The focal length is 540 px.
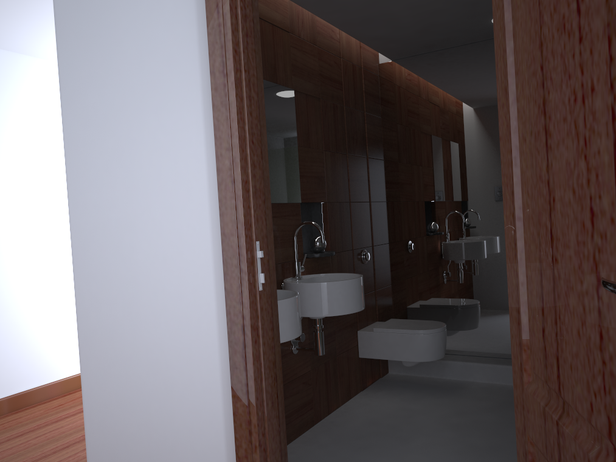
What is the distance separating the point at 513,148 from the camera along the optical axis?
1022 millimetres

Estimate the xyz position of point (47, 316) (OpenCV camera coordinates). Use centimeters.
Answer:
(-189, 62, 391)

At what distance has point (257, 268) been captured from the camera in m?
1.49

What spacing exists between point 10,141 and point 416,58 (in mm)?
2925

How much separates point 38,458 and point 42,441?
0.25 meters

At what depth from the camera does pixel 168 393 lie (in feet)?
5.61

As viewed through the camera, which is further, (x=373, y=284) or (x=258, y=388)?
(x=373, y=284)

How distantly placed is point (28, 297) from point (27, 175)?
2.83 feet

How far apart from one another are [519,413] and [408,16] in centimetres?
264

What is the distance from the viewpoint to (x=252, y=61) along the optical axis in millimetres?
1513

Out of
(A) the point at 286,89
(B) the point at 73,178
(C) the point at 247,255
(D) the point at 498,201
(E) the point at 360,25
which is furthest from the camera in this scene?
(D) the point at 498,201

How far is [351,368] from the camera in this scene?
3494mm

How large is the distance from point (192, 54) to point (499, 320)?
2939mm

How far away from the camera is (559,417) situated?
0.86 meters

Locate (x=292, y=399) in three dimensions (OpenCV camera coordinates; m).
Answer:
(-0.08, 0.90, 2.88)

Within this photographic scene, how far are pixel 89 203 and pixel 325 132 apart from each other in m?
1.78

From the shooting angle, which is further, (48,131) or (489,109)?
(48,131)

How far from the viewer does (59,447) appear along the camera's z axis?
2.98m

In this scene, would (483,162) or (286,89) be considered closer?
(286,89)

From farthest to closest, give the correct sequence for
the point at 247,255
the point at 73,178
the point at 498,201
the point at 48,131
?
1. the point at 48,131
2. the point at 498,201
3. the point at 73,178
4. the point at 247,255

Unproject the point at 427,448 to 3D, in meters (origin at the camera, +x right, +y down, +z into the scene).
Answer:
(0.59, 1.08, 2.68)

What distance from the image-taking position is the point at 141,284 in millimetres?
1748

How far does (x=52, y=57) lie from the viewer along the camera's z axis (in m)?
3.94
